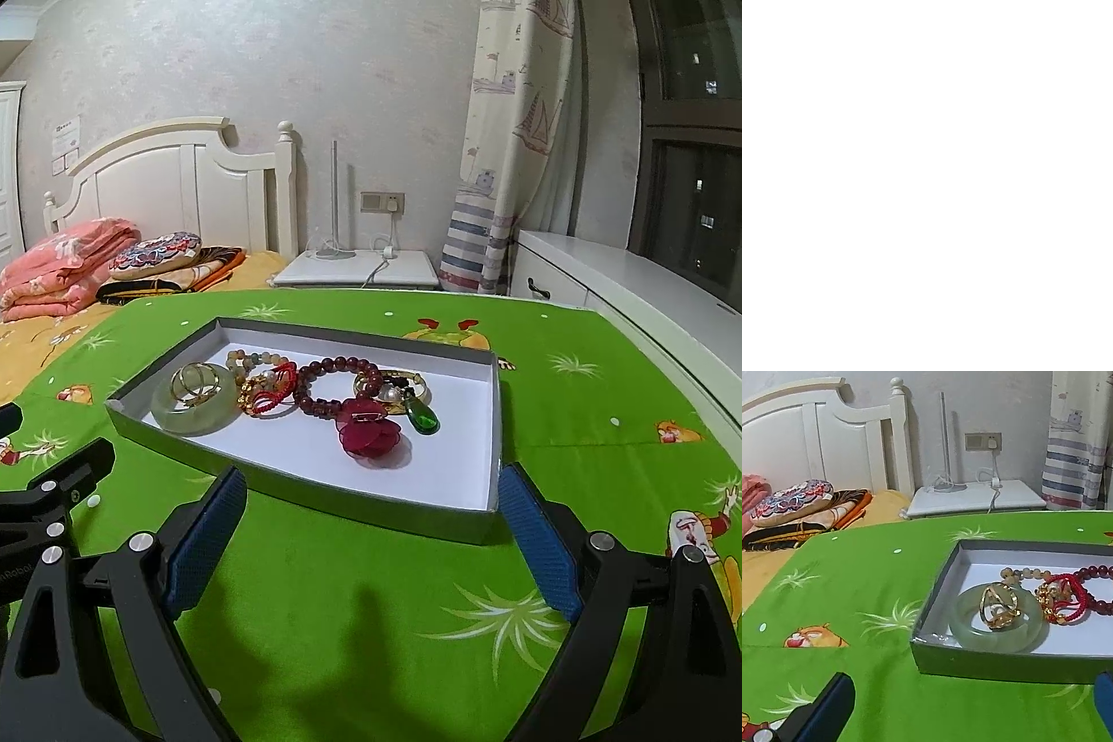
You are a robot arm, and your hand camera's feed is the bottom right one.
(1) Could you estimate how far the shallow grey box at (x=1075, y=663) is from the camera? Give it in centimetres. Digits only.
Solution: 16.2
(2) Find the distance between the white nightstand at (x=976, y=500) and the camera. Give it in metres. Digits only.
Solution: 1.128
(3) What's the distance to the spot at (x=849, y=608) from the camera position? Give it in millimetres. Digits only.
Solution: 298
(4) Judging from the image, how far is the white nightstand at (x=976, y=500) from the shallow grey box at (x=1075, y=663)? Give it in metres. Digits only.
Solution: 1.013
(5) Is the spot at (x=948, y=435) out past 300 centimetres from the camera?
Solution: no
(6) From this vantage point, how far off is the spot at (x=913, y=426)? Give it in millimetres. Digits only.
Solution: 1322
